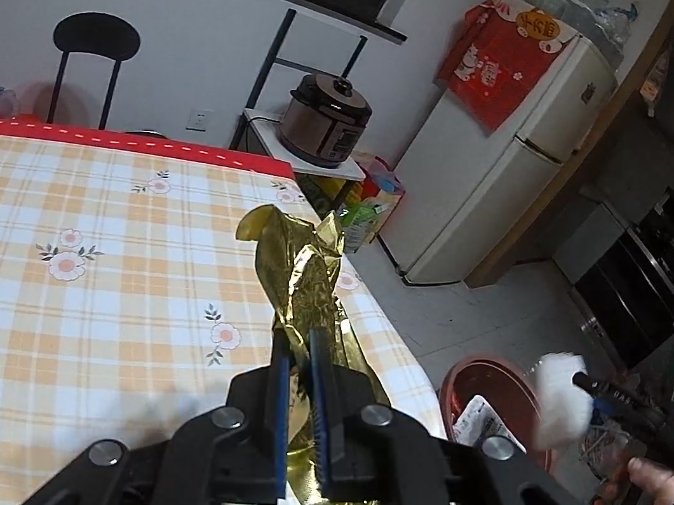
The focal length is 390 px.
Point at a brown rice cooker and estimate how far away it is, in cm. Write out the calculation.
Pixel: (327, 117)
Edges: (289, 103), (360, 135)
Apparent size = √((360 - 289)² + (135 - 103)²) = 78 px
Real size ≈ 26.0 cm
Depth = focal length × real size / apparent size = 390 × 26.0 / 78 = 130.0 cm
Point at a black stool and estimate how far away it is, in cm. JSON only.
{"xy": [96, 47], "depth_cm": 81.9}
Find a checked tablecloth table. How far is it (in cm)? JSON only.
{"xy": [9, 282], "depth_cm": 30.3}
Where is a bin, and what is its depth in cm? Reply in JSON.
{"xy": [474, 384], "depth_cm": 58.3}
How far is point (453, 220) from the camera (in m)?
1.576
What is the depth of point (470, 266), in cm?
193.4
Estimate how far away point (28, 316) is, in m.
0.292
